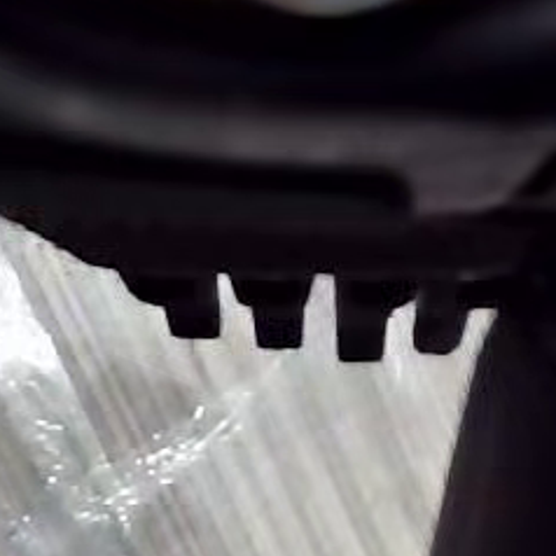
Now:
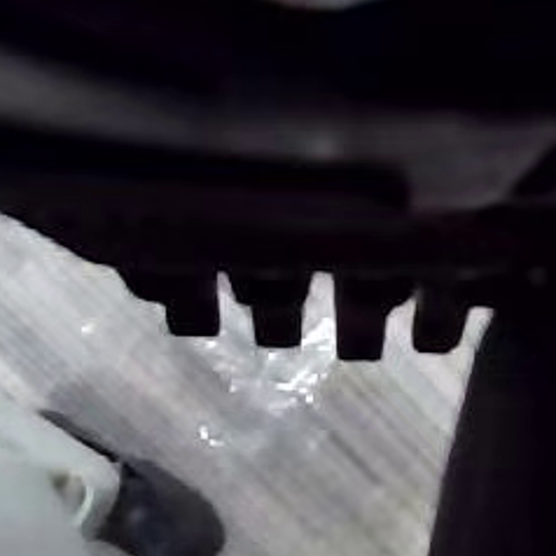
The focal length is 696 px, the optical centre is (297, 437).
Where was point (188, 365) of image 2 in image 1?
[7, 450]
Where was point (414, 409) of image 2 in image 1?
out of view
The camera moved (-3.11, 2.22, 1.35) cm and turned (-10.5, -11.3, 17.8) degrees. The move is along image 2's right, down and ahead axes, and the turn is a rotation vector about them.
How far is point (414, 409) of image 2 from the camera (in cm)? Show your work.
Match in image 1: out of view, so can't triangulate
Depth ≈ 67.9 cm
